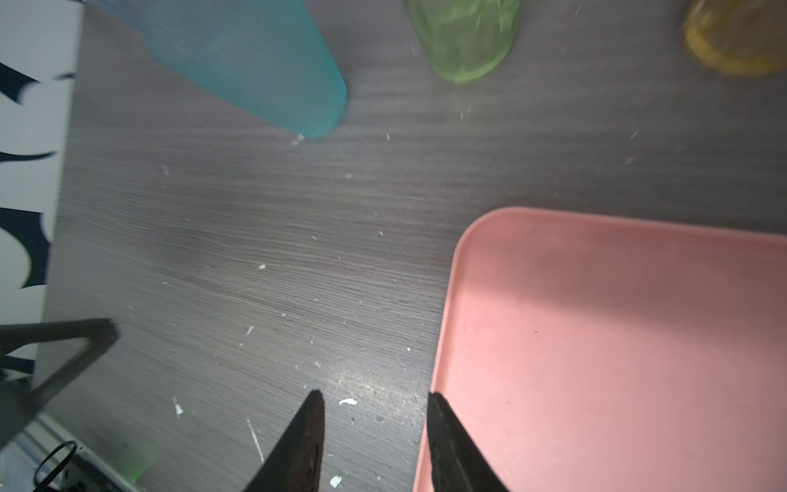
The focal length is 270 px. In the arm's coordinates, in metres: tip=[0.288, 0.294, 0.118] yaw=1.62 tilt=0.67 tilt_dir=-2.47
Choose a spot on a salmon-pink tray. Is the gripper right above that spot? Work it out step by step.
Salmon-pink tray: at (610, 366)
Where the gripper would land: (438, 333)
Offset right in the picture ≈ 0.098 m
Offset up in the picture ≈ -0.010 m
Picture right, in the arm's axes = (cos(yaw), sin(yaw)) = (cos(1.62), sin(1.62)) = (-0.049, 0.999)
Picture up, in the arm's axes = (-sin(yaw), cos(yaw)) = (-0.999, -0.049)
Move = offset right × picture right + offset up × picture up = 0.098 × (-0.049, 0.999) + (-0.010) × (-0.999, -0.049) = (0.005, 0.098) m
Goal = tip + move = (0.288, 0.294) + (0.005, 0.098) = (0.293, 0.392) m
Length of the move = √(0.005² + 0.098²) = 0.098 m
Lined up (within 0.02 m)? 0.098 ≥ 0.02, so no
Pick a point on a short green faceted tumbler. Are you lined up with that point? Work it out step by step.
Short green faceted tumbler: at (476, 52)
Where the gripper would land: (438, 333)
Offset right in the picture ≈ 0.030 m
Offset up in the picture ≈ 0.170 m
Picture right, in the arm's axes = (cos(yaw), sin(yaw)) = (cos(1.62), sin(1.62)) = (-0.049, 0.999)
Picture up, in the arm's axes = (-sin(yaw), cos(yaw)) = (-0.999, -0.049)
Move = offset right × picture right + offset up × picture up = 0.030 × (-0.049, 0.999) + 0.170 × (-0.999, -0.049) = (-0.171, 0.022) m
Goal = tip + move = (0.288, 0.294) + (-0.171, 0.022) = (0.117, 0.316) m
Length of the move = √((-0.171)² + 0.022²) = 0.172 m
Lined up (within 0.02 m)? 0.172 ≥ 0.02, so no
